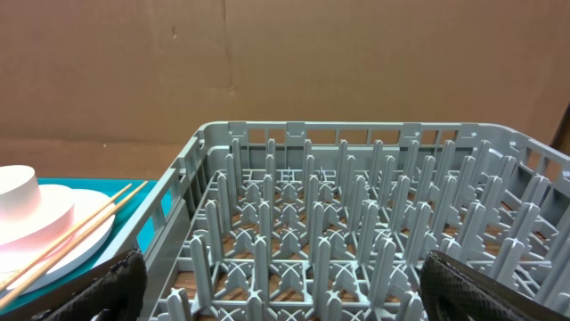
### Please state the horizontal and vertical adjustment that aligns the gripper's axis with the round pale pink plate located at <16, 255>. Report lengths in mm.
left: 268 millimetres / down: 136 millimetres

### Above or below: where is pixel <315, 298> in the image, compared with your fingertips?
below

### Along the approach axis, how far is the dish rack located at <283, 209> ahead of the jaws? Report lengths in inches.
roughly 9.7 inches

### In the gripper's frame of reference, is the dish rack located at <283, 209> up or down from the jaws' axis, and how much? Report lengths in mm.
down: 145 millimetres

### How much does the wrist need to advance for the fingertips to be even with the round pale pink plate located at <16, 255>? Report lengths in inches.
roughly 5.8 inches

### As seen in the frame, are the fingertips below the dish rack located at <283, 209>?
yes

